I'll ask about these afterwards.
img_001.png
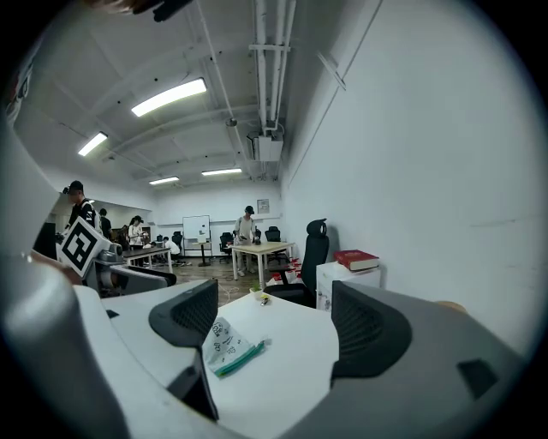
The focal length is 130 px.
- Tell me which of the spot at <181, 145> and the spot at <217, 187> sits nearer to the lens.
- The spot at <181, 145>
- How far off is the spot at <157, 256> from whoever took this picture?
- Roughly 13.6 ft
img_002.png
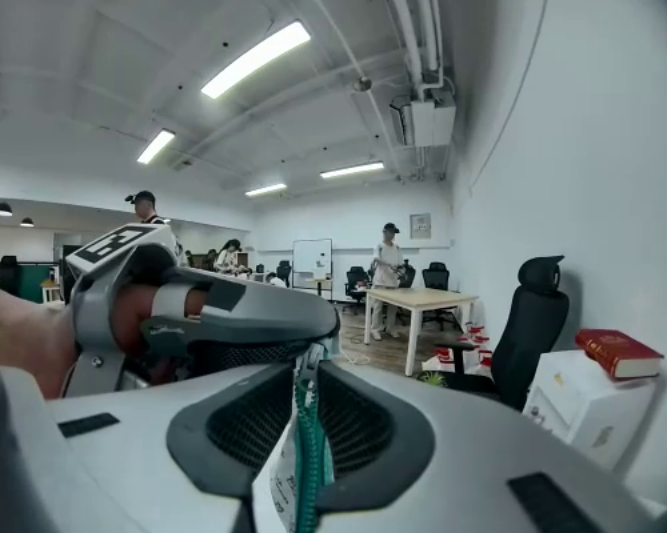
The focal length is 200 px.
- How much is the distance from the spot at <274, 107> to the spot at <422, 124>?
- Roughly 7.2 ft
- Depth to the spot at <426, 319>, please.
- Roughly 12.2 ft
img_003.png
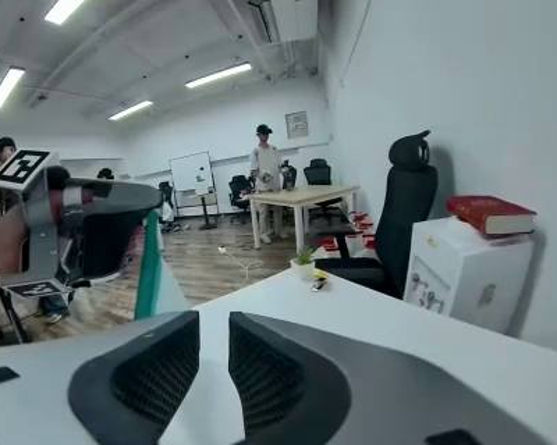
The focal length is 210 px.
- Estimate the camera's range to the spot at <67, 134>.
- Roughly 10.3 ft
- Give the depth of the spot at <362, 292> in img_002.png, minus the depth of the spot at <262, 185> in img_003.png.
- 5.0 ft
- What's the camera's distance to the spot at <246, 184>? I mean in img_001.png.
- Roughly 16.9 ft
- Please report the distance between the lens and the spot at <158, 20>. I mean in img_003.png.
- Roughly 6.2 ft
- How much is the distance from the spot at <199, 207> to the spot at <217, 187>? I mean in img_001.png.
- Roughly 3.8 ft
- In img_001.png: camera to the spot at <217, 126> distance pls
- Roughly 8.4 ft
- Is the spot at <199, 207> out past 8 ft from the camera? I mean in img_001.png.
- Yes
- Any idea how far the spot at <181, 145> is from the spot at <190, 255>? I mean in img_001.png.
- Roughly 13.6 ft
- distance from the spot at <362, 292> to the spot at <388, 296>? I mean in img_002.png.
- Roughly 7.6 ft
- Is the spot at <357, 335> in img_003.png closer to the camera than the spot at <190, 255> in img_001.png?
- Yes
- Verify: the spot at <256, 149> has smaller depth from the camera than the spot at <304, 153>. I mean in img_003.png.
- Yes
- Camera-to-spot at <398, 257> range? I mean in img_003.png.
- Roughly 3.3 ft
